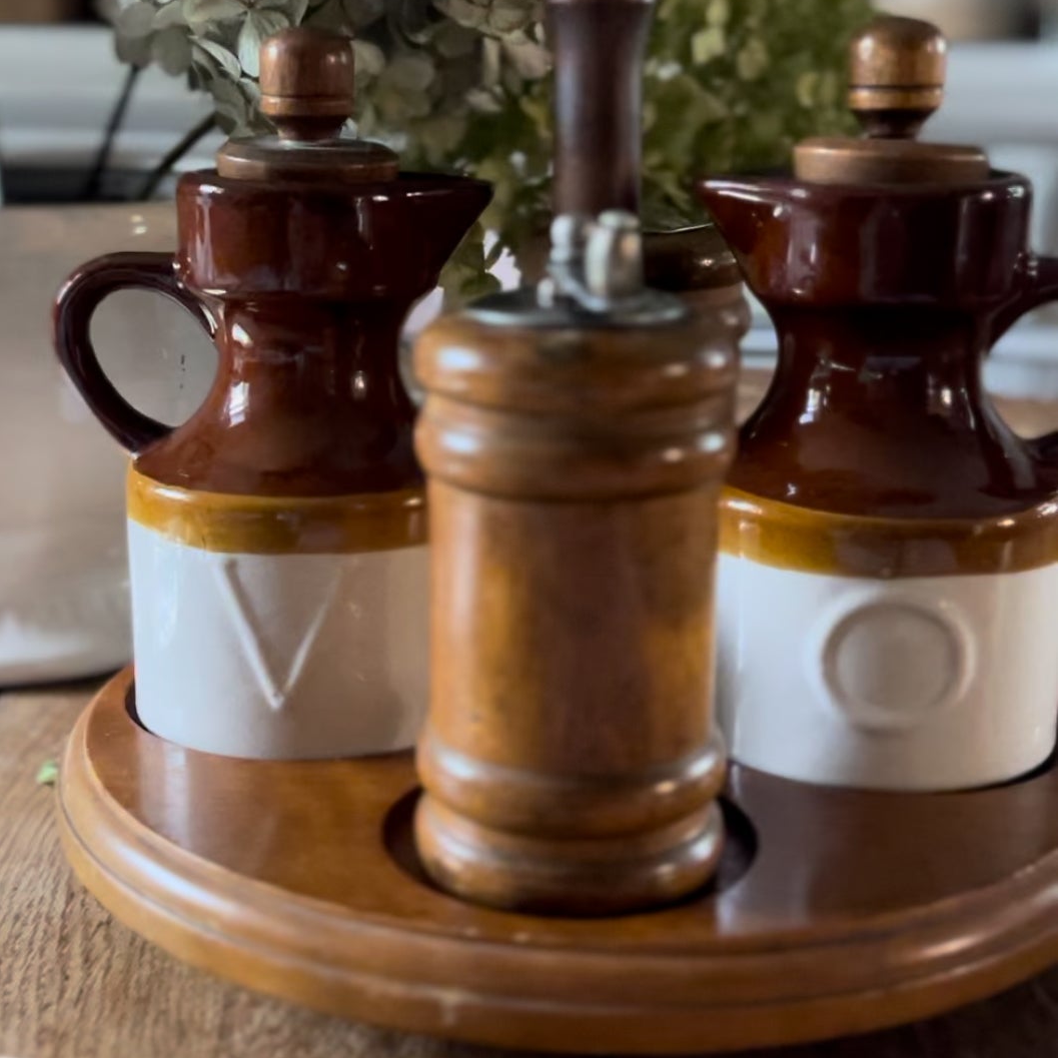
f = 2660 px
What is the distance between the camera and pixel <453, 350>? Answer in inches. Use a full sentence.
Pixel <453, 350> lies at roughly 18.5 inches from the camera.
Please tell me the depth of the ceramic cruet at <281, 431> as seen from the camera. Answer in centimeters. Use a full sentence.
The ceramic cruet at <281, 431> appears at a camera distance of 56.5 centimeters.
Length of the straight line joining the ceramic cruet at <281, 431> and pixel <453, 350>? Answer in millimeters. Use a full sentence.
The distance separating the ceramic cruet at <281, 431> and pixel <453, 350> is roughly 104 millimeters.
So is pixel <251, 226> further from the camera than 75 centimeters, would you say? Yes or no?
no
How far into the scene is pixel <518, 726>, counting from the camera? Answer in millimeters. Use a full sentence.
The range from the camera to pixel <518, 726> is 482 millimeters.
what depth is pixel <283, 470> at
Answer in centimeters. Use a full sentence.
Pixel <283, 470> is at a depth of 55.9 centimeters.
